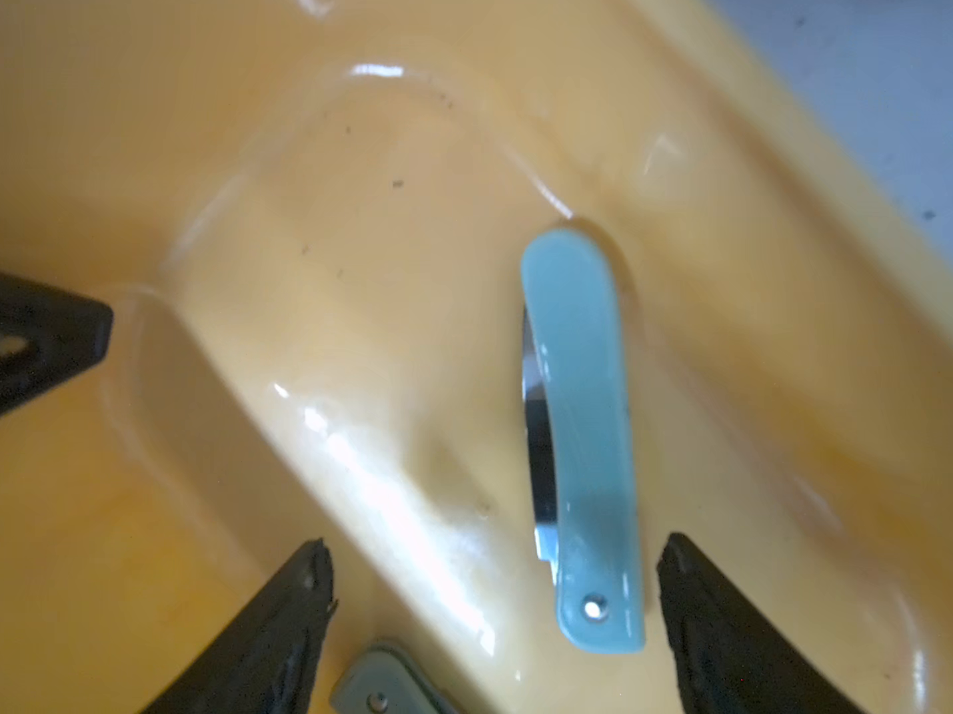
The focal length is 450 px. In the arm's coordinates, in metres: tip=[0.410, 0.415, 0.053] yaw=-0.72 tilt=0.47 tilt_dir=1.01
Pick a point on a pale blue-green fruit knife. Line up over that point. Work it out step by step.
Pale blue-green fruit knife: pixel (572, 330)
Where the gripper would land: (498, 510)
Gap right in the image: about 0.019 m
Gap up in the image: about 0.047 m
Image right, in the arm's axes = (cos(yaw), sin(yaw)) = (cos(-0.72), sin(-0.72)) = (0.752, -0.659)
Image up, in the arm's axes = (-sin(yaw), cos(yaw)) = (0.659, 0.752)
Move = gap right * image right + gap up * image up = 0.019 * (0.752, -0.659) + 0.047 * (0.659, 0.752) = (0.045, 0.023) m
New position = tip + move = (0.410, 0.415) + (0.045, 0.023) = (0.455, 0.438) m
Length of the move = sqrt(0.045^2 + 0.023^2) = 0.051 m
Lined up to begin with (within 0.02 m)? 0.051 >= 0.02, so no
